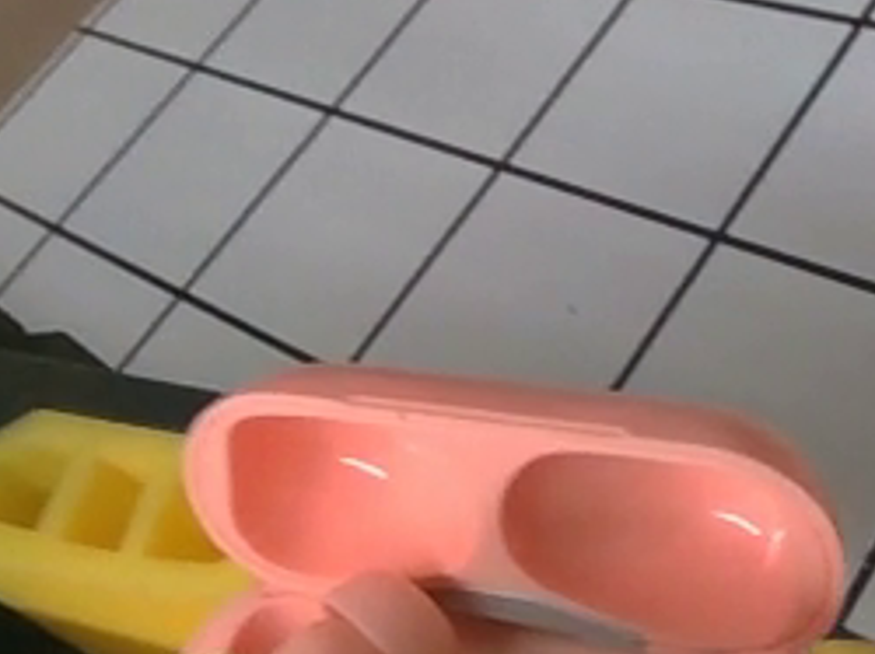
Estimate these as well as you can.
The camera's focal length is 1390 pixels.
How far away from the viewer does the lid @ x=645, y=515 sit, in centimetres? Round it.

12 cm

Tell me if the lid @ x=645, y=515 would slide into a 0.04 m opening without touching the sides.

Yes

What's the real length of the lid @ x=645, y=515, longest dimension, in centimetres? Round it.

6 cm

